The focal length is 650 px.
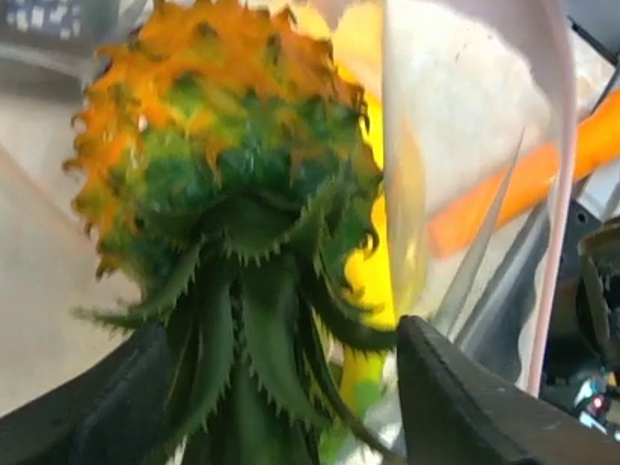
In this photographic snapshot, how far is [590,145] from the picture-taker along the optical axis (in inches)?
18.52

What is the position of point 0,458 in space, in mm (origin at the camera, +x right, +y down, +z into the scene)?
(-34, 25, 70)

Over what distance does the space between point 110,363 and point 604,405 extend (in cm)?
40.4

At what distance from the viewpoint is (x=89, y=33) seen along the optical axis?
1.112 feet

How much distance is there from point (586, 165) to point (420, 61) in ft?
0.459

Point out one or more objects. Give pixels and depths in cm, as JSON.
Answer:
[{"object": "zip-top bag", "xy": [459, 67], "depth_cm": 48.8}, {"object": "pineapple", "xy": [225, 127], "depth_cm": 16.9}]

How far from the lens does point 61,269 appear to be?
0.346 meters

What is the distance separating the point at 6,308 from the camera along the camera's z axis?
33.1cm

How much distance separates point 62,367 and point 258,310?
216 millimetres

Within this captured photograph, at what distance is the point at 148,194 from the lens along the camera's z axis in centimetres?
16.7

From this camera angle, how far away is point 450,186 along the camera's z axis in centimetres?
44.9

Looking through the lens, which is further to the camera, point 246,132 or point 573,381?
point 573,381

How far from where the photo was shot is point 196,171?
0.167 meters

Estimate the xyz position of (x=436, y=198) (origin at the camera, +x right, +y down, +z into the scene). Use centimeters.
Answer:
(8.4, -2.3, 44.2)

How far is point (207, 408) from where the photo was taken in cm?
14.7

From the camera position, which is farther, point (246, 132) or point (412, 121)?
point (412, 121)

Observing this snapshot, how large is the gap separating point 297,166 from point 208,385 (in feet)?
0.196

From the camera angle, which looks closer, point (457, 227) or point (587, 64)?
point (457, 227)
